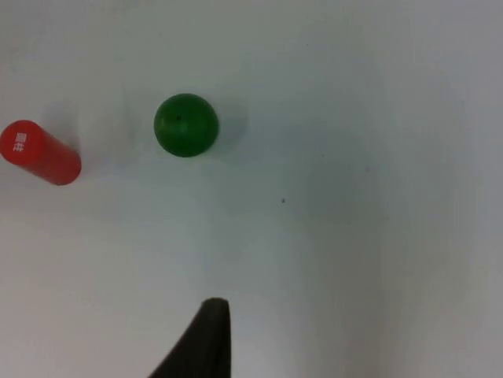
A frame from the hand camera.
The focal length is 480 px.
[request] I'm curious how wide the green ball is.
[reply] 4.2 centimetres
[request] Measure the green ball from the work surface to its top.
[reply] 3.9 centimetres
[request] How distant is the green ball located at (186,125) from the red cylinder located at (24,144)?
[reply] 9.8 centimetres
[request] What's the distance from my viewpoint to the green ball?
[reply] 31.2 centimetres
